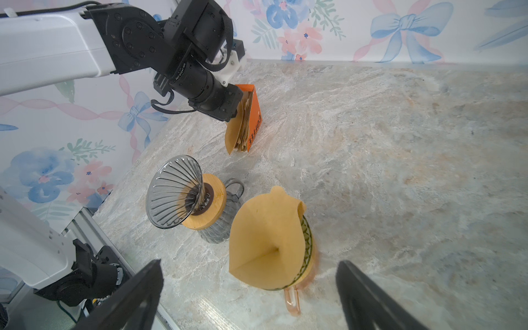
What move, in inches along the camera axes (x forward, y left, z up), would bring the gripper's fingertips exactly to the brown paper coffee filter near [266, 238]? [6.3, -0.9, -1.8]
